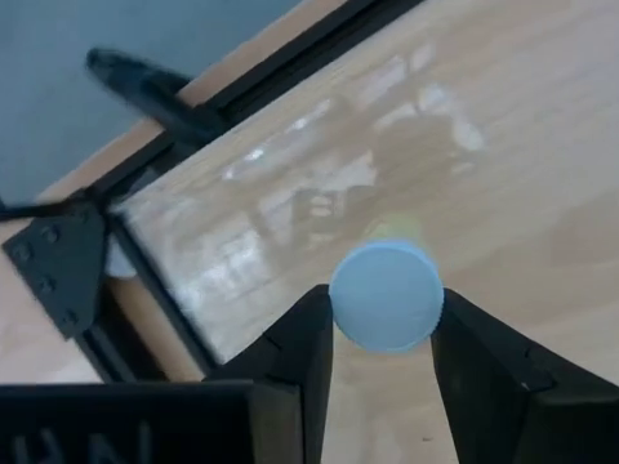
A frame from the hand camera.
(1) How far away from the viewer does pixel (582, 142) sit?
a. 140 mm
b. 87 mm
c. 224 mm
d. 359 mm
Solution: a. 140 mm
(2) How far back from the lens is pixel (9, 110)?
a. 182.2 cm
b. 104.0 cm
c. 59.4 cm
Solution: c. 59.4 cm
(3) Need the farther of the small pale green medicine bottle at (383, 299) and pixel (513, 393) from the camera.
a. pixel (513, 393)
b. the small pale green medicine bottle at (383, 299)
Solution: b. the small pale green medicine bottle at (383, 299)
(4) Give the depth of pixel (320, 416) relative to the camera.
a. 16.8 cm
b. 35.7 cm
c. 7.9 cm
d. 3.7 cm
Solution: c. 7.9 cm
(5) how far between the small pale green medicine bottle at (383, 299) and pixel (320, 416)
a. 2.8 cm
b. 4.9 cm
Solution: a. 2.8 cm
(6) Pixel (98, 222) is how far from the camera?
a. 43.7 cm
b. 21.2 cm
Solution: b. 21.2 cm
